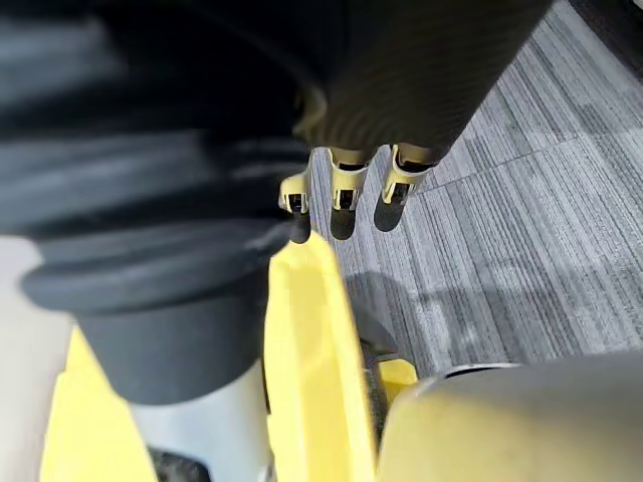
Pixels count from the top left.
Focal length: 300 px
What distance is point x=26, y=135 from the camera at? About 3.9 centimetres.
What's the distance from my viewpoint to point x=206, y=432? About 6.5 centimetres.
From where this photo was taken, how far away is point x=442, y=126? About 7.9 centimetres.
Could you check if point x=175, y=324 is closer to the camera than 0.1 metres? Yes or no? Yes.
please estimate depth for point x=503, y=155 About 59.4 centimetres.
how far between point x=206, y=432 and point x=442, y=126 About 9.2 centimetres.
